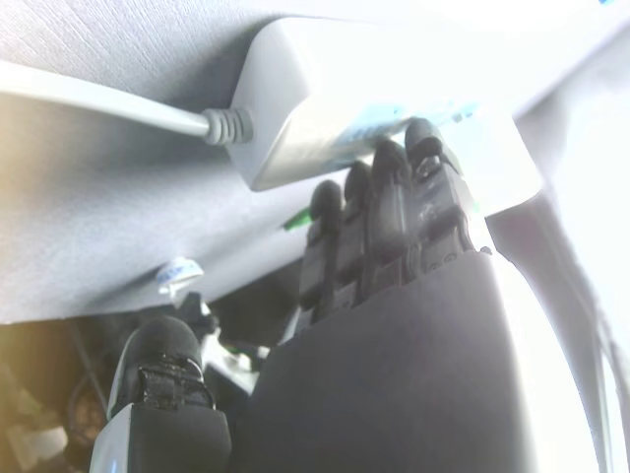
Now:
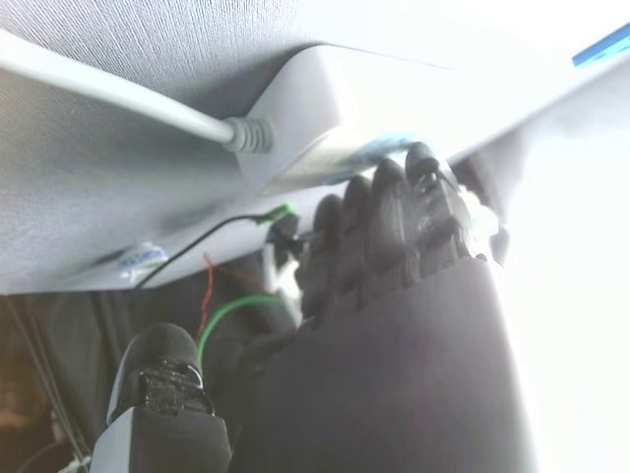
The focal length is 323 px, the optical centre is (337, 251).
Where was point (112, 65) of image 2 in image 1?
[66, 67]
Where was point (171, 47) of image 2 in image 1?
[119, 39]
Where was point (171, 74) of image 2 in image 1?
[131, 69]
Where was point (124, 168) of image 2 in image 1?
[124, 178]
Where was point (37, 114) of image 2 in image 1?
[16, 129]
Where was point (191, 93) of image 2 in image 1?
[159, 87]
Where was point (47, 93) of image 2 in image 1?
[16, 105]
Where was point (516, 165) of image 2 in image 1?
[559, 131]
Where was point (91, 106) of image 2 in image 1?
[65, 115]
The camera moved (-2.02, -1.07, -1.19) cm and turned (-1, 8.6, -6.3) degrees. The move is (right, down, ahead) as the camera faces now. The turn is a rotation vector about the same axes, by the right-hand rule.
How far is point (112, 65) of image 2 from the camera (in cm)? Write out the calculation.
In image 1: (66, 67)
Lens distortion: small
With the camera's turn undone = (66, 67) rotated by (1, -8.6, 6.3) degrees = (-6, -6)
Parallax in x = -6 − 112 = -118 px
Pixels from centre = -6 − 337 = -343 px
Depth = (focal length × move right − pixels from centre × move ahead) / parallax = (323 × (-2.02) − (-343) × (-1.19)) / (-118) = (-652.46 − 408.17) / (-118) = -1060.63 / (-118) = 9.0 cm
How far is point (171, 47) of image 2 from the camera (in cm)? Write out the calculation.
In image 1: (119, 39)
Lens distortion: small
With the camera's turn undone = (119, 39) rotated by (1, -8.6, 6.3) degrees = (66, -24)
Parallax in x = 66 − 171 = -105 px
Pixels from centre = 66 − 337 = -271 px
Depth = (focal length × move right − pixels from centre × move ahead) / parallax = (323 × (-2.02) − (-271) × (-1.19)) / (-105) = (-652.46 − 322.49) / (-105) = -974.95 / (-105) = 9.3 cm
